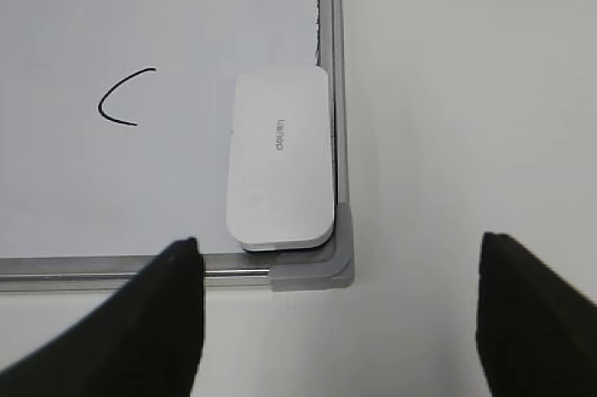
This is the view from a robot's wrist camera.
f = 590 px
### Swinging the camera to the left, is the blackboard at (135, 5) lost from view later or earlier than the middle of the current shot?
later

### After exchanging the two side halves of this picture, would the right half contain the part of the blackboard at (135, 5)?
yes

